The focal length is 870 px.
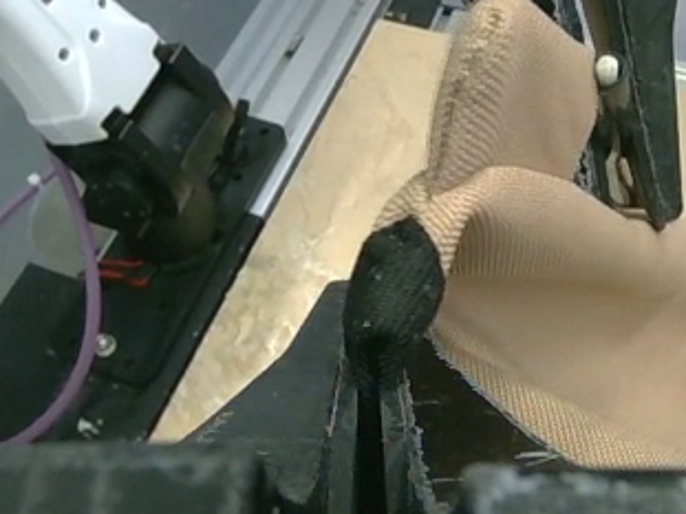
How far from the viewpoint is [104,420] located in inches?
19.99

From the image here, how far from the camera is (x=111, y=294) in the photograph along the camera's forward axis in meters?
0.54

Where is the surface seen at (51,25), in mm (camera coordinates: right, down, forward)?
(-131, -104, 389)

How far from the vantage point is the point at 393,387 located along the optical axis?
0.324 ft

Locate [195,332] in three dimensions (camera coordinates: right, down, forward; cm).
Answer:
(-8.8, 4.4, 52.8)

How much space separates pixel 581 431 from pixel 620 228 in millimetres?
33

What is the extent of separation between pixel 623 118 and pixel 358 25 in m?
0.52

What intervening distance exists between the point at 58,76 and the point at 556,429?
1.079 ft

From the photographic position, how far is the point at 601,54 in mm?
145

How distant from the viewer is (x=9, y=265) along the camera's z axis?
22.27 inches

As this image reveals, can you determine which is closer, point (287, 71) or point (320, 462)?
point (320, 462)

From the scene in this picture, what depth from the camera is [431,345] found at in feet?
0.36

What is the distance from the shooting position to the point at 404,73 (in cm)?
61.7

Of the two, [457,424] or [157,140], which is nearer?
[457,424]

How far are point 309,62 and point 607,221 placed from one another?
51.5cm

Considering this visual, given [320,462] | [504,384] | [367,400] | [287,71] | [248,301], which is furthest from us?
[287,71]

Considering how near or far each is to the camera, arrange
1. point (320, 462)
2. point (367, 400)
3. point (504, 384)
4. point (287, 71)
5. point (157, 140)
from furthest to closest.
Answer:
1. point (287, 71)
2. point (157, 140)
3. point (504, 384)
4. point (367, 400)
5. point (320, 462)

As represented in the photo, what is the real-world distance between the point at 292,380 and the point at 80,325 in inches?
17.97

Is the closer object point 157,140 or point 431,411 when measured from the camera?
point 431,411

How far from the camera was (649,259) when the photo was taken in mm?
150

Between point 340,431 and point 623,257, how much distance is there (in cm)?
7.2

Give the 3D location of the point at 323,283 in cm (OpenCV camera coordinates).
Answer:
(-1.2, 1.6, 53.8)

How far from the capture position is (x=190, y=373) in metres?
0.52
